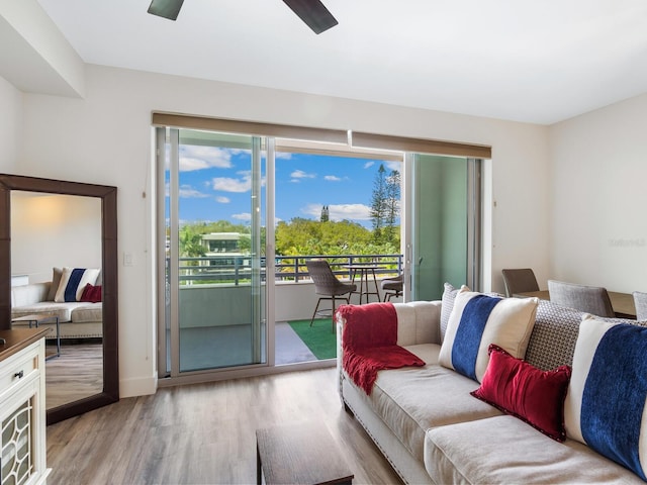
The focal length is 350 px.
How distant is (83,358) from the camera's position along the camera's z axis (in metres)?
2.50

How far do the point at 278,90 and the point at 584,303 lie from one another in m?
2.92

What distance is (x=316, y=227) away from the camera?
709cm

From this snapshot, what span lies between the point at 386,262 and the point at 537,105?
3806 millimetres

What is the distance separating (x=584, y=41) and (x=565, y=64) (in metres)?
0.33

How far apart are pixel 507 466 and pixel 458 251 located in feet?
9.87

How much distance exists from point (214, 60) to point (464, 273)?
3235 mm

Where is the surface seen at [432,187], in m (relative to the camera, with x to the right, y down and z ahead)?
(1.19, -0.60, 3.86)

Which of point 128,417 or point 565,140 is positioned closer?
point 128,417

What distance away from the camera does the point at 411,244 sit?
3756 mm

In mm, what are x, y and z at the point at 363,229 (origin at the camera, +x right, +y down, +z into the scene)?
(828, -262, 7320)

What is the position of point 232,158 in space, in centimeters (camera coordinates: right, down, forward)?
(-81, -75, 313)

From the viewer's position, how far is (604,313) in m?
2.38

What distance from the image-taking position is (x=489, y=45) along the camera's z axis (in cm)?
241

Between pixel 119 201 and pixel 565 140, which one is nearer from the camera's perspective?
pixel 119 201

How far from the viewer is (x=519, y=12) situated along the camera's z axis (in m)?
2.06

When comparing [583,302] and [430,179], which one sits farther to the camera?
[430,179]

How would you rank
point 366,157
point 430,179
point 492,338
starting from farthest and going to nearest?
1. point 366,157
2. point 430,179
3. point 492,338

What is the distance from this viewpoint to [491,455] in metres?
1.23

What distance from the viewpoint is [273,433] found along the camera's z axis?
152 centimetres

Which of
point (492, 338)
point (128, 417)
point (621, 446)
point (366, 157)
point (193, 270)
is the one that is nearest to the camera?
point (621, 446)

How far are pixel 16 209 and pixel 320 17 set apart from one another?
212 cm

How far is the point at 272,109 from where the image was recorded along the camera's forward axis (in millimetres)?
3088
